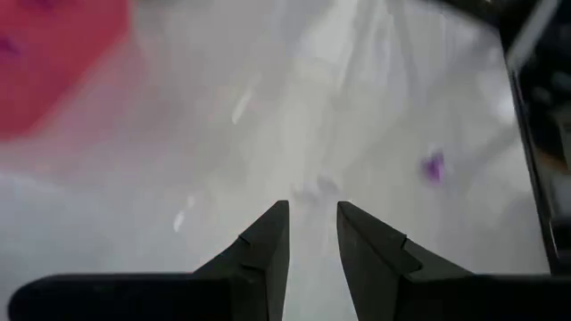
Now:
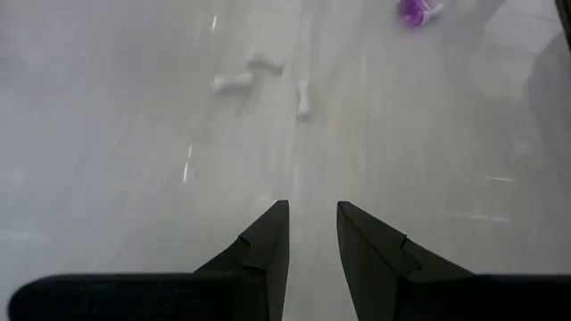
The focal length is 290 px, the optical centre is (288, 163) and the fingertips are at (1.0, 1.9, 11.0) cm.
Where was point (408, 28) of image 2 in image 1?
[427, 180]
